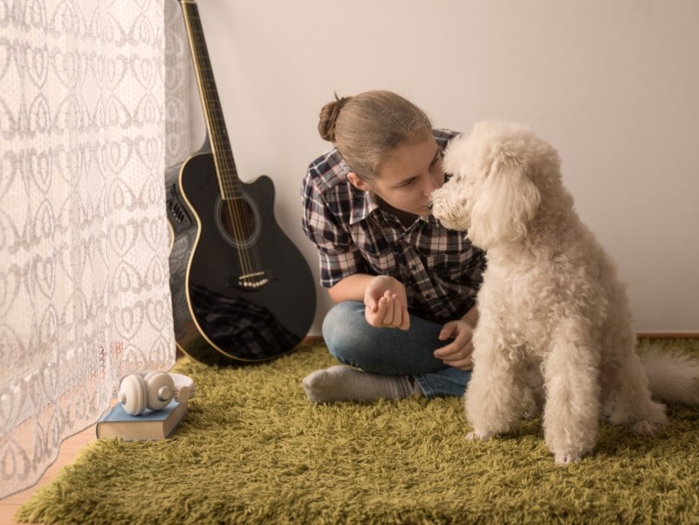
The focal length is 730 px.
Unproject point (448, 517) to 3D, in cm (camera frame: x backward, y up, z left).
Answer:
(-133, -46, -18)

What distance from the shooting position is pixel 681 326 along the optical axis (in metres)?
2.54

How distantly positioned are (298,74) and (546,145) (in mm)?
1282

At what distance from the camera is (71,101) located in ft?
5.20

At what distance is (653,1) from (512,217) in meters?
1.34

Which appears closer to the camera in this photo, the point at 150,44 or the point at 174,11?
the point at 150,44

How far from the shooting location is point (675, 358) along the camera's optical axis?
189 cm

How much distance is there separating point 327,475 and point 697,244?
64.3 inches

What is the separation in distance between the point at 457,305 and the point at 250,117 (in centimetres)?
106

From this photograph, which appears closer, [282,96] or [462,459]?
[462,459]

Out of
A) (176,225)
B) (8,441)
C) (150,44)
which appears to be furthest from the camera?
(176,225)

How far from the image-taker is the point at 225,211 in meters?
2.43

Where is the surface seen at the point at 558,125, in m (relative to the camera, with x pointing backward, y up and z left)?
(-2.46, 0.46, -0.71)

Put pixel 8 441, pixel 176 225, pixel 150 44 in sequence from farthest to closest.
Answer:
pixel 176 225 → pixel 150 44 → pixel 8 441

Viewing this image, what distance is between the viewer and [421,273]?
2.03 m

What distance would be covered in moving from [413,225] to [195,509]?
0.91 m

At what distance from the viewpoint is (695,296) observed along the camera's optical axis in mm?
2506

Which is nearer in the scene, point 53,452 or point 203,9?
point 53,452

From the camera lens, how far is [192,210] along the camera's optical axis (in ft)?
7.75

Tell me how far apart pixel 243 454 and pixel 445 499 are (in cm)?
50

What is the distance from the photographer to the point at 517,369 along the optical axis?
5.38ft

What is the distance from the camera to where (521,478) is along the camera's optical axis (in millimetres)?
1455

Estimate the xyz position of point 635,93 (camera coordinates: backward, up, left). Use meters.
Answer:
(-2.40, 0.56, -0.95)
